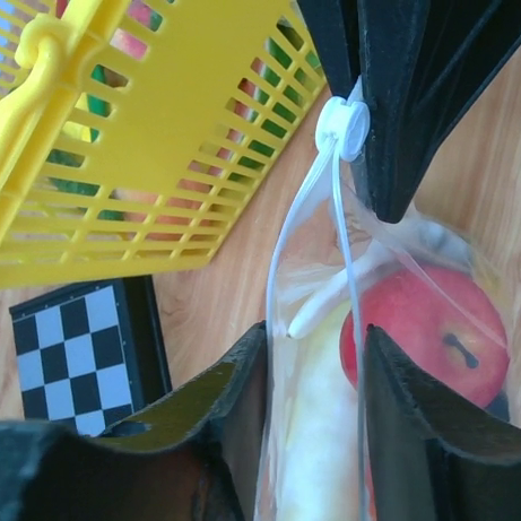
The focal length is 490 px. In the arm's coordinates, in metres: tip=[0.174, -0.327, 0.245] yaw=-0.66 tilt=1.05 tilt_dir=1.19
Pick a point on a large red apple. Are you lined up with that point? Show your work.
Large red apple: pixel (454, 341)
Where the gripper would land if lowered straight down: (453, 329)
Error right in the picture ≈ 0.030 m
Error up in the picture ≈ -0.005 m
Picture right, in the arm's axes = (cos(yaw), sin(yaw)) = (cos(-0.66), sin(-0.66)) = (0.790, -0.613)
Picture up, in the arm's axes = (-sin(yaw), cos(yaw)) = (0.613, 0.790)
Move = error right × picture right + error up × picture up = 0.030 × (0.790, -0.613) + (-0.005) × (0.613, 0.790) = (0.021, -0.022) m
Goal = tip + move = (0.174, -0.327) + (0.021, -0.022) = (0.195, -0.349) m
Length of the move = √(0.021² + (-0.022)²) = 0.030 m
Lined up (within 0.02 m)? 0.030 ≥ 0.02, so no
